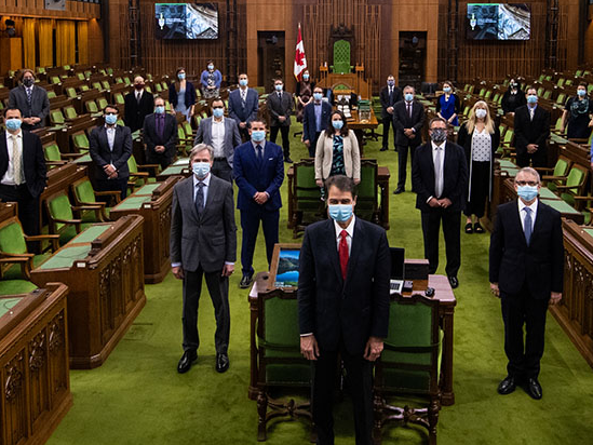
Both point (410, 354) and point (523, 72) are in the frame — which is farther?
point (523, 72)

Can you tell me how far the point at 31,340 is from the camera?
5.05m

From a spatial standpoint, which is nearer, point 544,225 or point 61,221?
point 544,225

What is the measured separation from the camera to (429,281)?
223 inches

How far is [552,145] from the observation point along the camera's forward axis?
39.2ft

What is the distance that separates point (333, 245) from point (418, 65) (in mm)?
24074

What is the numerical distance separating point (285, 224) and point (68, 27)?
737 inches

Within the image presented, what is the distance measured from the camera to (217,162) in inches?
382

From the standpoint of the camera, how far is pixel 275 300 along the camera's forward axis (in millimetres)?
5236

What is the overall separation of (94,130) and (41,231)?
5.55 ft

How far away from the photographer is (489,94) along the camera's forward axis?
2040cm

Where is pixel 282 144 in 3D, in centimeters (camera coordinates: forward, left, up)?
(1668, 26, 147)

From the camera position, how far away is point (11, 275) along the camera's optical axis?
6.90 metres

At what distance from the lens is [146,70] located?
28.3 m

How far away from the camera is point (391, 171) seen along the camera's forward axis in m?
14.9

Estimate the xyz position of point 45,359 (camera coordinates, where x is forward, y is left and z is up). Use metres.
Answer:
(5.30, 1.48, -0.81)

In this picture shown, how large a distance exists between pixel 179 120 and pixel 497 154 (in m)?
5.48

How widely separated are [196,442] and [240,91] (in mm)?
8820

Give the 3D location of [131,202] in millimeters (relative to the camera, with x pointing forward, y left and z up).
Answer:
(8660, 1594, 193)

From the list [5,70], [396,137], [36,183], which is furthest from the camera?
[5,70]

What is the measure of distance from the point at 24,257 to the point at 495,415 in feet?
11.8

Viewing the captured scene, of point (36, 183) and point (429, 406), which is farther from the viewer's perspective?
point (36, 183)

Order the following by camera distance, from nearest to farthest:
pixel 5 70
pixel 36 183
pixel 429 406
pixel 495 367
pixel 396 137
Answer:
pixel 429 406 < pixel 495 367 < pixel 36 183 < pixel 396 137 < pixel 5 70
